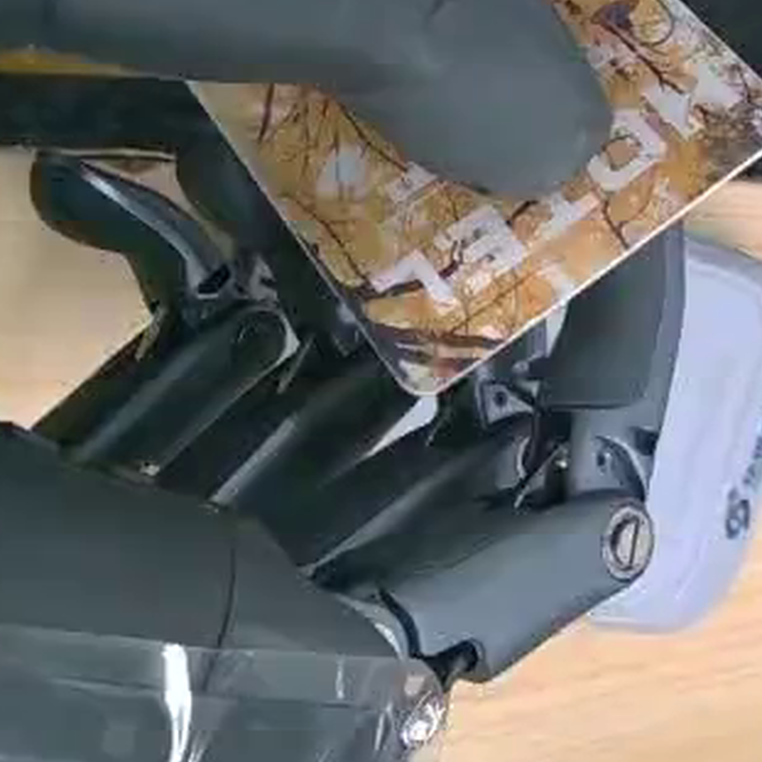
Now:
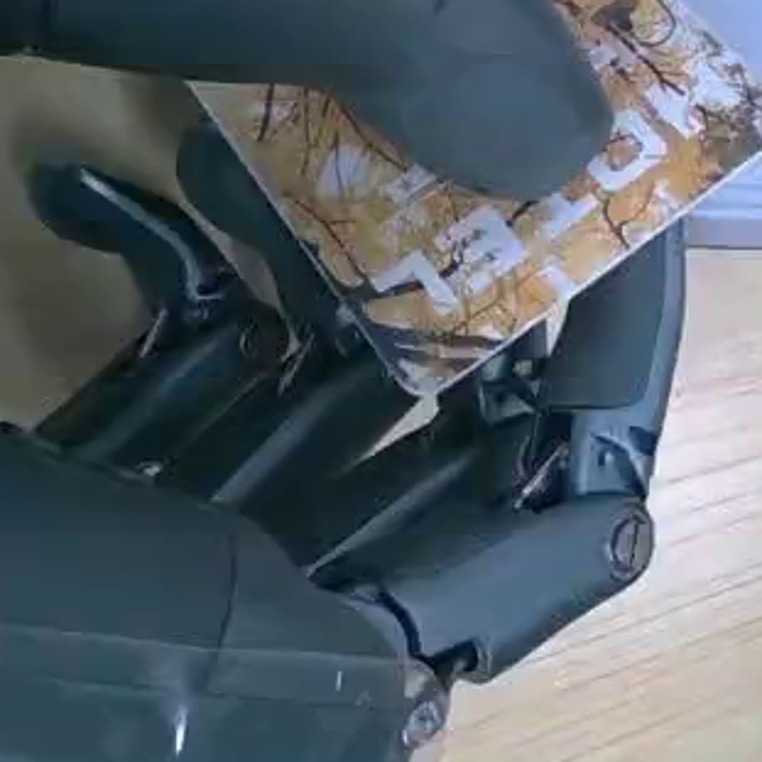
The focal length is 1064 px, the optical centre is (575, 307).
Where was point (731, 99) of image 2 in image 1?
moved
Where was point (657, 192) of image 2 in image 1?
moved
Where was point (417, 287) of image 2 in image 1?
moved
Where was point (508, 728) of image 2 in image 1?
out of view
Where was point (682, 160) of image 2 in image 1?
moved
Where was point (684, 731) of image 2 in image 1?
out of view
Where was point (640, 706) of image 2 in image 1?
out of view
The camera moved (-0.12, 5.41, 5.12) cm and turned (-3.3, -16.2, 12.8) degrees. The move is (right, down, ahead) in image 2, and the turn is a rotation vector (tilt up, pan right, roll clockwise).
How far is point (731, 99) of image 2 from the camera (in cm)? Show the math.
Same point in image 1: it moved, so can't triangulate
Depth by eye ≈ 12.3 cm
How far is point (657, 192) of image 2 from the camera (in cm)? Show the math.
Same point in image 1: it moved, so can't triangulate
Depth by eye ≈ 11.9 cm
